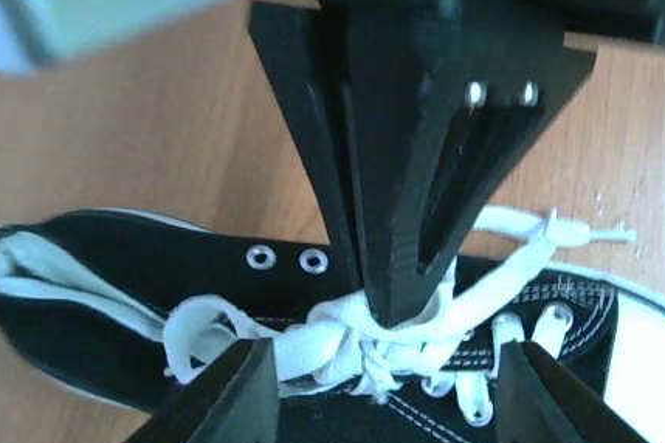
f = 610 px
Input: What's the approach-axis offset to the shoe from the fingertips? Report lengths in m.
Output: 0.078 m
Input: Please check if the fingers are aligned to the shoe within 0.04 m. Reply YES or NO.
Output: NO
Input: Is the fingertip distance to the metal eyelet at (259, 257) shorter than 0.2 m? Reply YES or NO.
Output: YES
